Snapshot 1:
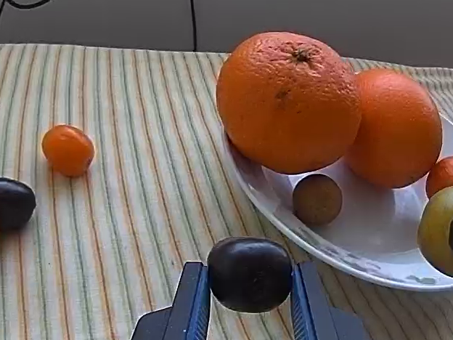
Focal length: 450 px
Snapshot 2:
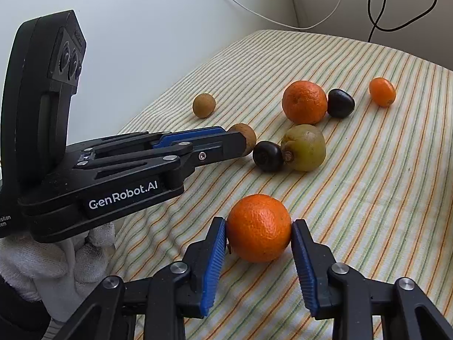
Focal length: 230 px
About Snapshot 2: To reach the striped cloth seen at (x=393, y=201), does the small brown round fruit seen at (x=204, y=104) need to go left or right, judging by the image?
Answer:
Right
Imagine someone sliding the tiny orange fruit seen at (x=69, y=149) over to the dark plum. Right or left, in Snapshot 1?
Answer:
Right
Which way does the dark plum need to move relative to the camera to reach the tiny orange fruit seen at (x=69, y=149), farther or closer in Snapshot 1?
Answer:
Farther
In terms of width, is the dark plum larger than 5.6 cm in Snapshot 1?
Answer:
No
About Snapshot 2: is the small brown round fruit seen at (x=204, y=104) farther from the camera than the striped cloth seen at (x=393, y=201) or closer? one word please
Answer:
Farther
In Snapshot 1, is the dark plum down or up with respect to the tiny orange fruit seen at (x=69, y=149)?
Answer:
Down
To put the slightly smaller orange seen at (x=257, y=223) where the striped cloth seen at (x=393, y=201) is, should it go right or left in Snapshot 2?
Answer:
Right
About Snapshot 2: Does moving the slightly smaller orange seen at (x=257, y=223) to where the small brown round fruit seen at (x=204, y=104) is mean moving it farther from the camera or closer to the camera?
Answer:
Farther
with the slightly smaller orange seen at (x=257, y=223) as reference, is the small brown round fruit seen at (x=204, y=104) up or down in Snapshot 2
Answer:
Up
